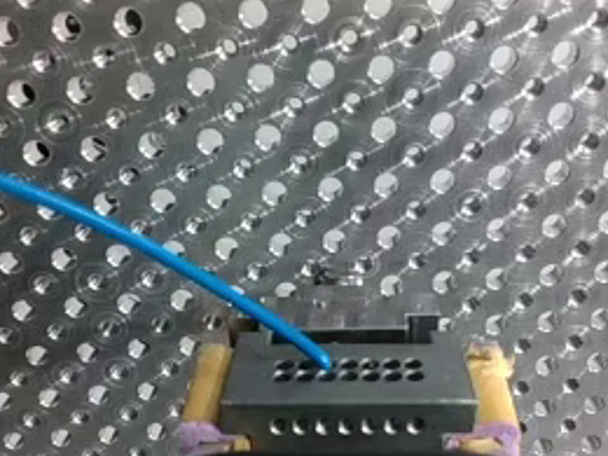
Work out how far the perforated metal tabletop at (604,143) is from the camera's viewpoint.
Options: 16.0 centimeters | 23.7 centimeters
23.7 centimeters
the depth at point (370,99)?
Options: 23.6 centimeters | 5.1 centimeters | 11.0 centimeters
23.6 centimeters
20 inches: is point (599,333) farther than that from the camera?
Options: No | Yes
No
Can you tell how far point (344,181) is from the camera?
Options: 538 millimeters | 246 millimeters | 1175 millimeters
246 millimeters
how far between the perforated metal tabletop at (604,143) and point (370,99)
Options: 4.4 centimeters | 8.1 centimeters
8.1 centimeters
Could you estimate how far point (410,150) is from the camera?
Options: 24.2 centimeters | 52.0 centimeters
24.2 centimeters
